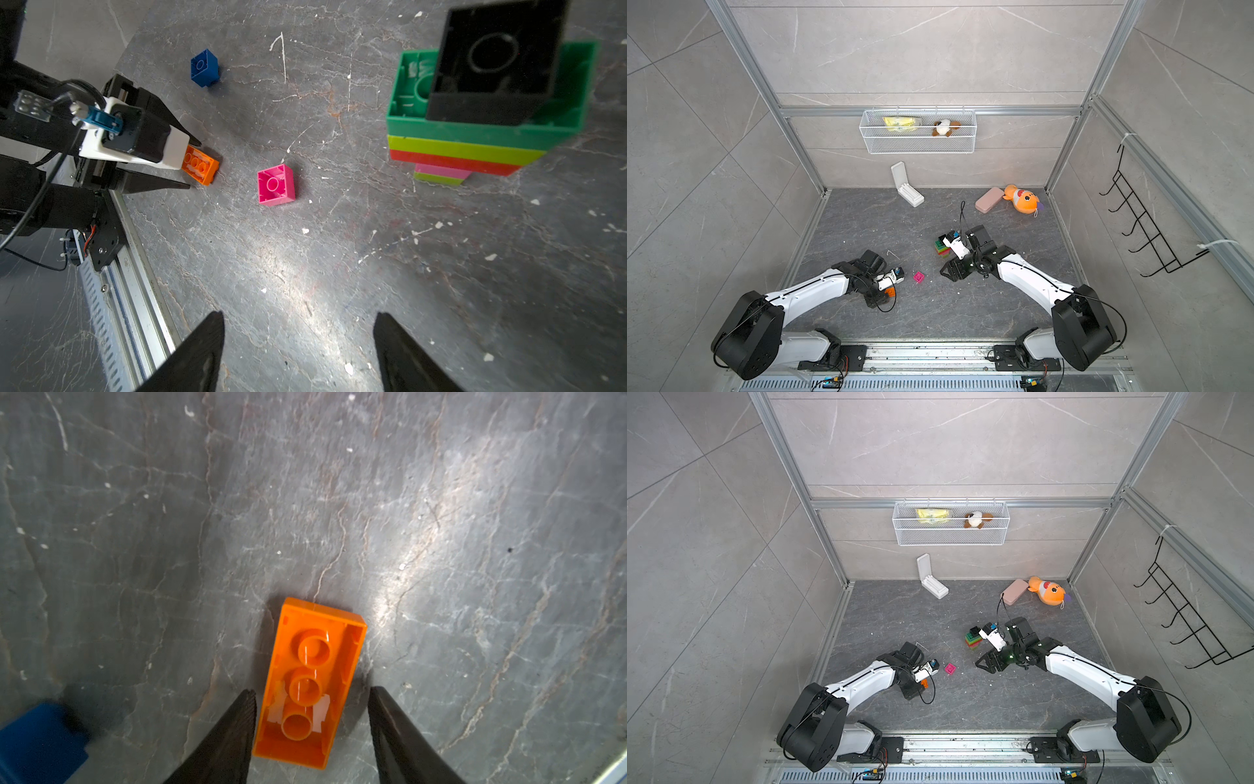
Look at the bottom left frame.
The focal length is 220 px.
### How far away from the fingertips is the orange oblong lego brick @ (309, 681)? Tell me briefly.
About 15 mm from the orange oblong lego brick @ (309, 681).

